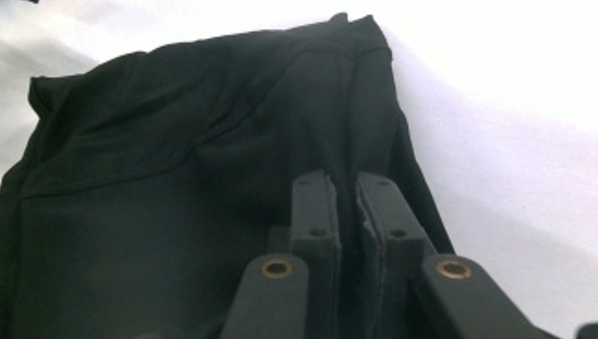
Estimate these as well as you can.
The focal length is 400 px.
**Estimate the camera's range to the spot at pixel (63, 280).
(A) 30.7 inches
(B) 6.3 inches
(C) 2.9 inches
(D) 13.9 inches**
(B) 6.3 inches

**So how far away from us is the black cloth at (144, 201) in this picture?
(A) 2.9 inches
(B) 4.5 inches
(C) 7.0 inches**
(C) 7.0 inches

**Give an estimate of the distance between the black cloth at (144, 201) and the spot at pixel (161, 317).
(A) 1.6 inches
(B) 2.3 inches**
(B) 2.3 inches

